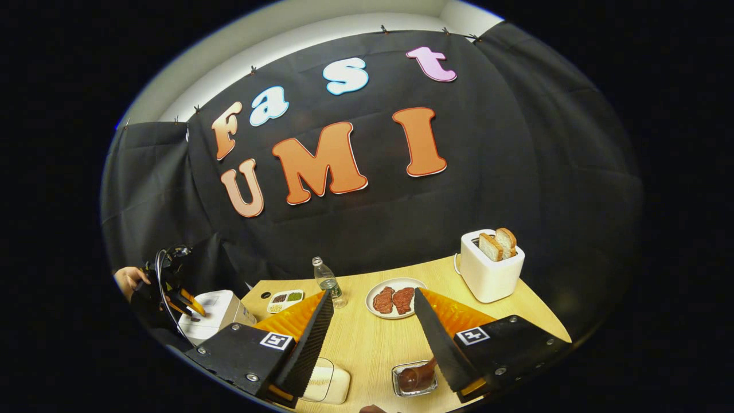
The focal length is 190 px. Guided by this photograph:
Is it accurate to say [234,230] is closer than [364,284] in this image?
No

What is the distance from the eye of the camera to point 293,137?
2.251ft

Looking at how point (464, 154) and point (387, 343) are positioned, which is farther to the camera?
point (464, 154)

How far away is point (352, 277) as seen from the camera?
749mm

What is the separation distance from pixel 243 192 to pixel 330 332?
2.686 feet

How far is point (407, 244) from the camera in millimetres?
765

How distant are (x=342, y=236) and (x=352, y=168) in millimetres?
330

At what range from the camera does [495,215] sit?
678mm

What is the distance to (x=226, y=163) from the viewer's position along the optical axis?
2.461 ft

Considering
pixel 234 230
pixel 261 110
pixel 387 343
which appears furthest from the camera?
pixel 234 230

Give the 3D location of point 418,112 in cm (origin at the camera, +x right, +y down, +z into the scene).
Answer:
(19.7, -43.2, 60.7)

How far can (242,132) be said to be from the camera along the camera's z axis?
69.2cm

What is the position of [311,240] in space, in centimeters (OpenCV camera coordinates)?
(-26.0, 15.9, 81.6)

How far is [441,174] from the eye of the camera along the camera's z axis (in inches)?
26.33

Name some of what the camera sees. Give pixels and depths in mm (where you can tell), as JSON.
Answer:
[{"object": "white box", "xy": [328, 384]}, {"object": "plastic bottle", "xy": [326, 282], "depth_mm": 529}, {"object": "cooker", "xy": [214, 312]}, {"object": "small clear holder", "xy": [413, 378]}, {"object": "wooden table", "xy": [367, 344], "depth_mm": 367}]

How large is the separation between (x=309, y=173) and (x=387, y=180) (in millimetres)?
320

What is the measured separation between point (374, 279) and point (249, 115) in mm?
1052

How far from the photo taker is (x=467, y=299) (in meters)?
0.428
